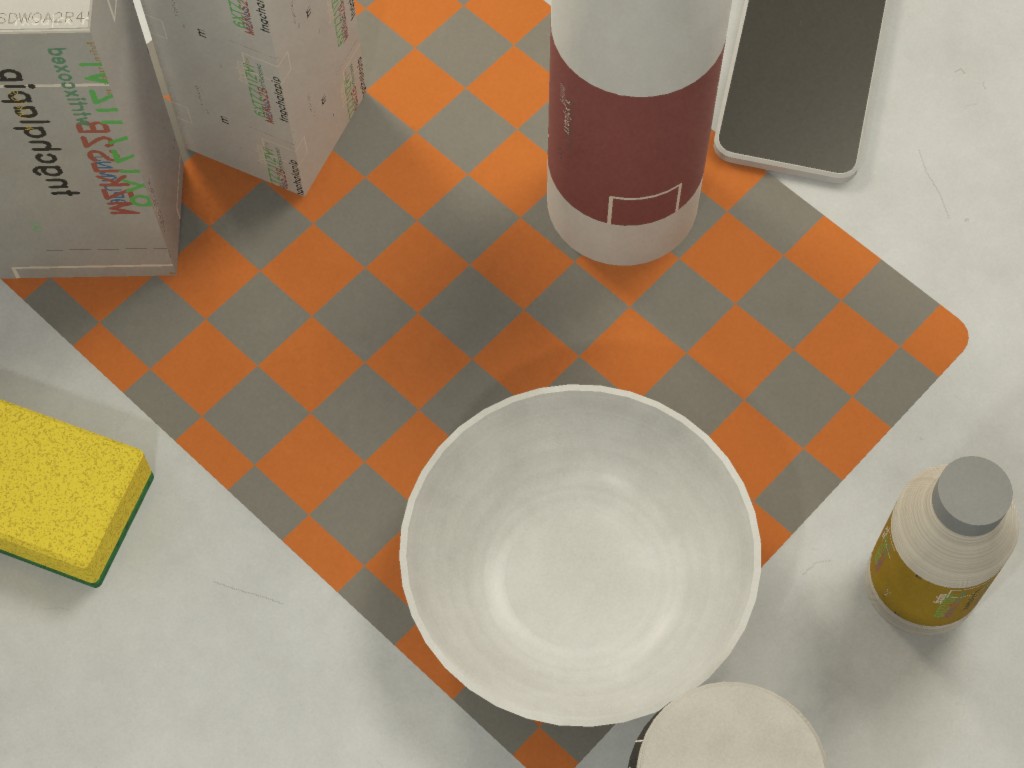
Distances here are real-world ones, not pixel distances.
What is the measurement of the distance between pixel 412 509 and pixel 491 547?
0.05 metres

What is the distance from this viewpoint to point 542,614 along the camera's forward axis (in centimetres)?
85.7

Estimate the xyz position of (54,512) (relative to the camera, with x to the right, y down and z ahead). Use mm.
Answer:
(-206, 58, 851)

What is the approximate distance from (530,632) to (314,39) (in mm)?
291

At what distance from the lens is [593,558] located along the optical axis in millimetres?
868

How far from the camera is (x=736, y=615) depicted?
2.694 feet

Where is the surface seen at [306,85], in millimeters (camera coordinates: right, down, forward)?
(-97, -141, 892)

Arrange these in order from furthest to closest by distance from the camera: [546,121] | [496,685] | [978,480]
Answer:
1. [546,121]
2. [496,685]
3. [978,480]

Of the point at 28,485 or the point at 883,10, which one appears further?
the point at 883,10

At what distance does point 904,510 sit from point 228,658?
307 millimetres

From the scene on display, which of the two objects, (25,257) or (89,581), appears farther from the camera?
(25,257)

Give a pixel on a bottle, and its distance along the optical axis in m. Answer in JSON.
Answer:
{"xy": [942, 546], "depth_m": 0.777}

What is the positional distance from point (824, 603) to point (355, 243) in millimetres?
289

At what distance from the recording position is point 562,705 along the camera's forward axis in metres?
0.82

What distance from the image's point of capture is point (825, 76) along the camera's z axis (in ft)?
3.19

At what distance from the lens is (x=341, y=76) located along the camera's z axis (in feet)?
3.06

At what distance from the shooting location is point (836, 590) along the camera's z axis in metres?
0.87

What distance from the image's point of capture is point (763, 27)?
3.232 ft
